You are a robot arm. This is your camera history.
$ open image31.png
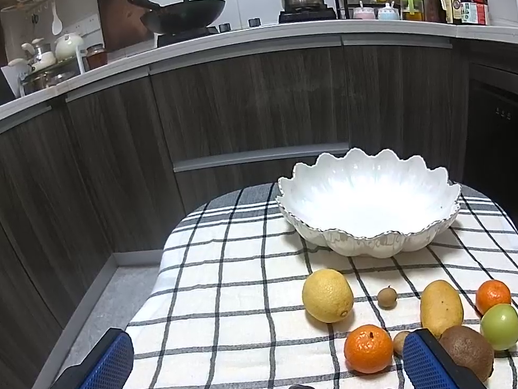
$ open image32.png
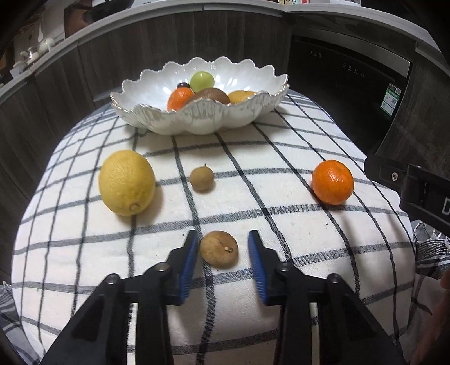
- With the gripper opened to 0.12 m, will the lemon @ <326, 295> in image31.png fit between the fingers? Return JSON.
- {"value": true}
